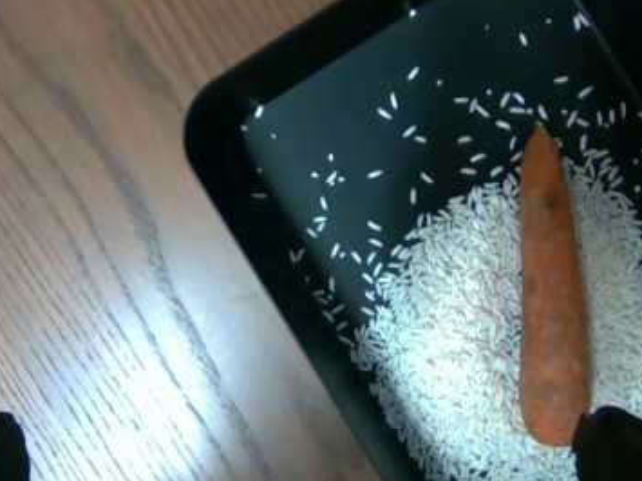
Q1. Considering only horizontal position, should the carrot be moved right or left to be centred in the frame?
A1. Left.

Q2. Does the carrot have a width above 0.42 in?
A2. Yes.

